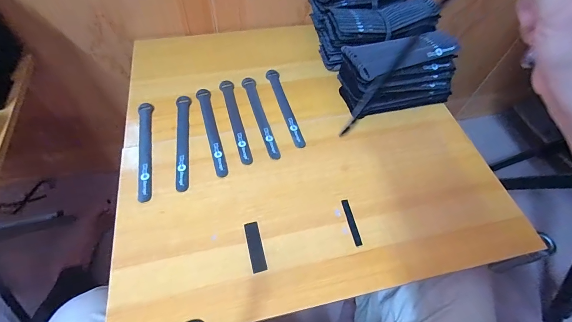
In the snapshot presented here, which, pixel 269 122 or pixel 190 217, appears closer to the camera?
pixel 190 217

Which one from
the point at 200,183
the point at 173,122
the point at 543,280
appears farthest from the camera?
the point at 543,280

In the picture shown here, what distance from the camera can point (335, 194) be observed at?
45.1 cm

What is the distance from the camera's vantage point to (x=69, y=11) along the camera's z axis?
23.84 inches

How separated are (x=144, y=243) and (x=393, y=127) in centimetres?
46.4

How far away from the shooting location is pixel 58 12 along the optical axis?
1.965ft

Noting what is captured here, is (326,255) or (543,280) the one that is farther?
(543,280)

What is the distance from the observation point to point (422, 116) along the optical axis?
0.56m

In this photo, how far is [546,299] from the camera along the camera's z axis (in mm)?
839

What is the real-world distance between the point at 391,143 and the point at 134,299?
18.36 inches

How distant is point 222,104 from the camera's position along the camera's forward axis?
21.46 inches

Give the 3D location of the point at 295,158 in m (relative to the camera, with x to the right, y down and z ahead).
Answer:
(0.015, -0.004, 0.479)

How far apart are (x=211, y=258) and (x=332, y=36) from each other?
444 mm

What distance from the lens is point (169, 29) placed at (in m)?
0.66

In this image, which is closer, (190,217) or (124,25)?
(190,217)

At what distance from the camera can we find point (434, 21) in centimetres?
54.0

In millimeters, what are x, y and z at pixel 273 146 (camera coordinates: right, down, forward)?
(-22, -24, 494)

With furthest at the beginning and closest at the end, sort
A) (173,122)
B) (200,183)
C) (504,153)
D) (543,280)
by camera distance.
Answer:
1. (504,153)
2. (543,280)
3. (173,122)
4. (200,183)

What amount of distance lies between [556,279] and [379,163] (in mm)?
750

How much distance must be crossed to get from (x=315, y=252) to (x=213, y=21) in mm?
550

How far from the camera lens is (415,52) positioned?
1.689 feet

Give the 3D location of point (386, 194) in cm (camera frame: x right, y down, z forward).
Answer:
(16.1, 5.3, 46.6)

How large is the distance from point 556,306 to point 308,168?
2.907 feet
